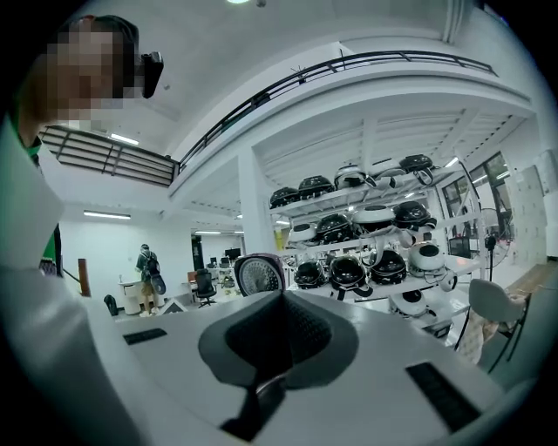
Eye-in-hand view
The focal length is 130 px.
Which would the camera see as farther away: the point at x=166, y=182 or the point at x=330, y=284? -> point at x=166, y=182
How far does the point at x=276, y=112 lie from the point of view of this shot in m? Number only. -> 1.21
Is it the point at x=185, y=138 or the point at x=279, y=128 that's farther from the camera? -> point at x=185, y=138
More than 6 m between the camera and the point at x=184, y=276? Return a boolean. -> false
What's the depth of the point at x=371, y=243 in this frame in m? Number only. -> 0.90
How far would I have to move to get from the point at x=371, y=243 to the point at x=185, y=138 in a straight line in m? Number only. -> 5.30
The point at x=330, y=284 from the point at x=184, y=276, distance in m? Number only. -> 4.46
